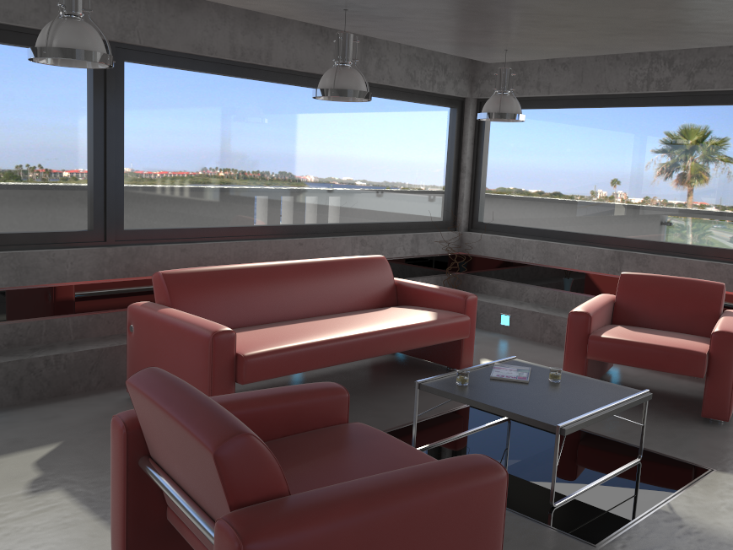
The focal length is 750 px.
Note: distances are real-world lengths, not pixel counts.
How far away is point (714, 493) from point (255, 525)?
9.86 feet

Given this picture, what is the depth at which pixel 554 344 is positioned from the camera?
24.1 feet

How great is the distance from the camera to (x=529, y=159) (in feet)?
26.5

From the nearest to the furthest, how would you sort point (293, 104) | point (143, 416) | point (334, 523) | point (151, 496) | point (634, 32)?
point (334, 523) < point (143, 416) < point (151, 496) < point (634, 32) < point (293, 104)

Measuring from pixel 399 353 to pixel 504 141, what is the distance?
9.67ft

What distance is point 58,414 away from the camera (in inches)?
187

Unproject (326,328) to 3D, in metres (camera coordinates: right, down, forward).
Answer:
(-0.28, 0.37, 5.22)

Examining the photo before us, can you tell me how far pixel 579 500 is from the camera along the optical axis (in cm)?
389

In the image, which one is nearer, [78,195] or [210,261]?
[78,195]

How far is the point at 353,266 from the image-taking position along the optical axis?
6261 mm

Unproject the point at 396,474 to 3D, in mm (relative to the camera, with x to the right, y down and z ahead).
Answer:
(98, 647, 2429)

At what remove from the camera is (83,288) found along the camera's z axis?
17.8 ft

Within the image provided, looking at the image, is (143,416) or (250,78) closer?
(143,416)

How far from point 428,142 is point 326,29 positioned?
193 centimetres

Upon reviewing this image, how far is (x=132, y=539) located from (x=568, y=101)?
627 centimetres

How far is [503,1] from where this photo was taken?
4.34m

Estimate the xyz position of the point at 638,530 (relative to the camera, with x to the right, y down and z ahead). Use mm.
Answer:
(1300, 1222, 3598)

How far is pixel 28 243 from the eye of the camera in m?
5.20

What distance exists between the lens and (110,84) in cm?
544

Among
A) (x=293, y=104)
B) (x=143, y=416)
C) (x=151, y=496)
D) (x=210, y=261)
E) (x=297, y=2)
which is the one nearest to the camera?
(x=143, y=416)

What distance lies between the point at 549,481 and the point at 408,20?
3079mm

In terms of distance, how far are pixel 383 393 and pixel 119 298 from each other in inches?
83.3
